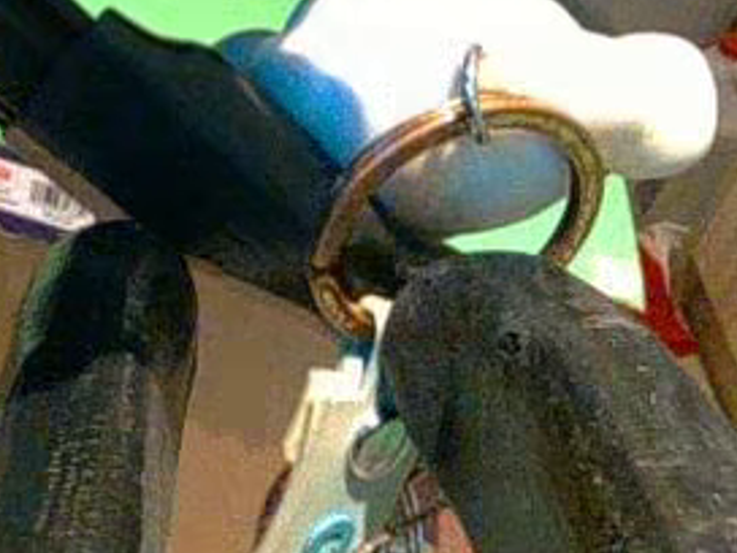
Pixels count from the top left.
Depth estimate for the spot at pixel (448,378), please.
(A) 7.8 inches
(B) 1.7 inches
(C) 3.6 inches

(C) 3.6 inches

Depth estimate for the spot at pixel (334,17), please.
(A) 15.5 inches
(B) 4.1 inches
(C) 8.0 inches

(B) 4.1 inches

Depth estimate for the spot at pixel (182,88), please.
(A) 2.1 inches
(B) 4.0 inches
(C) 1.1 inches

(B) 4.0 inches

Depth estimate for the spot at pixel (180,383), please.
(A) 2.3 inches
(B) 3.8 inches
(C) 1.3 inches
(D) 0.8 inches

(B) 3.8 inches

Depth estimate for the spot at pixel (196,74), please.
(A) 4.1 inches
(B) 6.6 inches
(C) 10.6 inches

(A) 4.1 inches

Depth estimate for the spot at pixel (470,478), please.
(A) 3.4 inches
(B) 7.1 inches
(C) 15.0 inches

(A) 3.4 inches

